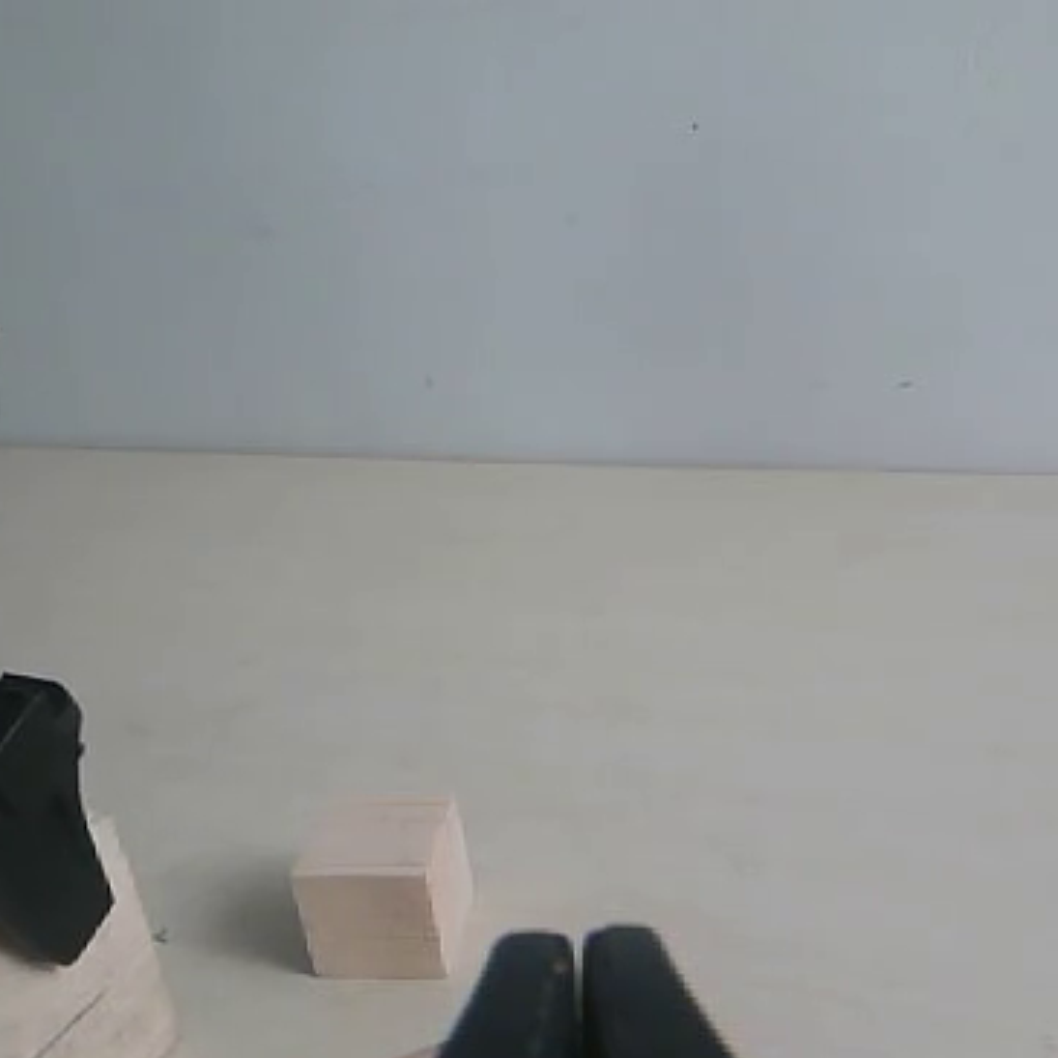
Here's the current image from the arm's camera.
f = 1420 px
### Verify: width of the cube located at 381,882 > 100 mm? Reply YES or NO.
NO.

